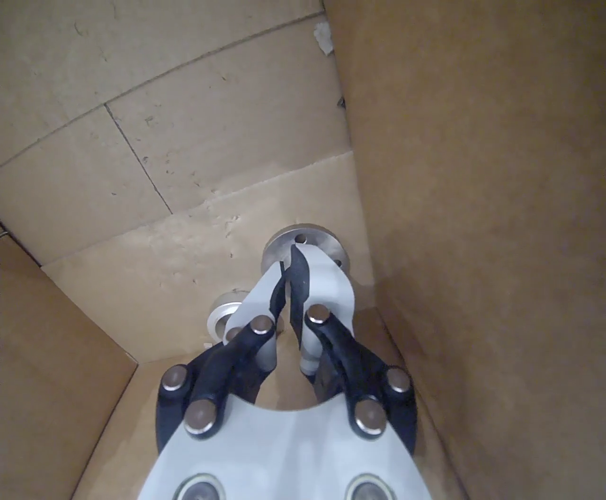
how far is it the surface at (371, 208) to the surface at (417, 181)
About 52 mm.
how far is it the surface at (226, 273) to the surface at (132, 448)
About 129 mm.
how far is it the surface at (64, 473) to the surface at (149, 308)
About 110 mm.
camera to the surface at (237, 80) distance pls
101 mm from the camera.
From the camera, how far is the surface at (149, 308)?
171 mm or so.
